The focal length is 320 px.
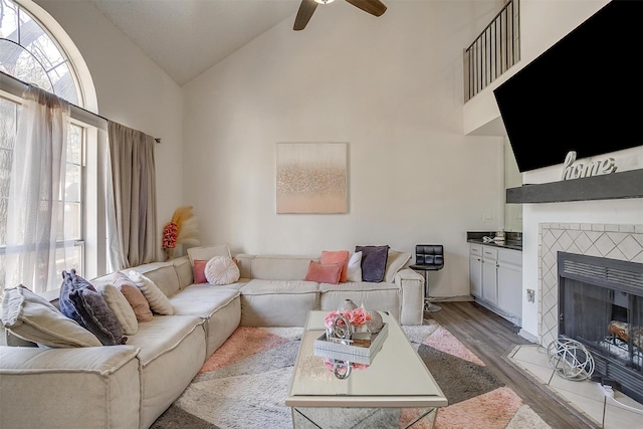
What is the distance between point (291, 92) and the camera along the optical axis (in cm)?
444

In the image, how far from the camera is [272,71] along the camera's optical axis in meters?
4.45

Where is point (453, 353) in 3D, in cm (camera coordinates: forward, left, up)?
(271, -111, -116)

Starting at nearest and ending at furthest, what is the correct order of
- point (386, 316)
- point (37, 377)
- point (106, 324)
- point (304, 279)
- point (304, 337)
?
point (37, 377), point (106, 324), point (304, 337), point (386, 316), point (304, 279)

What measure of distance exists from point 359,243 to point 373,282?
0.78 m

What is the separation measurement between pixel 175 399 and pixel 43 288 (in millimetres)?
1214

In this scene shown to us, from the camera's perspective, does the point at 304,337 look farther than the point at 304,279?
No

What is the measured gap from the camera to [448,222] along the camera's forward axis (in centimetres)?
443

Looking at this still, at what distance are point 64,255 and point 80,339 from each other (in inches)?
47.4

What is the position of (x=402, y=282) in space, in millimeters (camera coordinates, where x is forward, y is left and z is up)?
(3443, -859, -726)

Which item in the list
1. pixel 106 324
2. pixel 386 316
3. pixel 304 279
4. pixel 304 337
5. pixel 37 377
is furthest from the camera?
pixel 304 279

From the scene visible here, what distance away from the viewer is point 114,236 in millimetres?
3029

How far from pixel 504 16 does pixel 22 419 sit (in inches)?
214

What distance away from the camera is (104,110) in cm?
297

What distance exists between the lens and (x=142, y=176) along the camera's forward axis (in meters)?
3.48

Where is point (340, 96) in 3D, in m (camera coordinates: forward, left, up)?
(4.43, -0.25, 1.61)

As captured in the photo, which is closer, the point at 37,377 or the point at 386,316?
the point at 37,377

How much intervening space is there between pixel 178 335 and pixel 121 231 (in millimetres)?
1478

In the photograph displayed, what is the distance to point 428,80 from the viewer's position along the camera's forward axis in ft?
14.6

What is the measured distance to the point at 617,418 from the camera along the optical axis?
1.85 metres

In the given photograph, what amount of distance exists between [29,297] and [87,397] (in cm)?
69

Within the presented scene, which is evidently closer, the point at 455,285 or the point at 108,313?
the point at 108,313

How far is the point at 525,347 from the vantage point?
2.85 metres
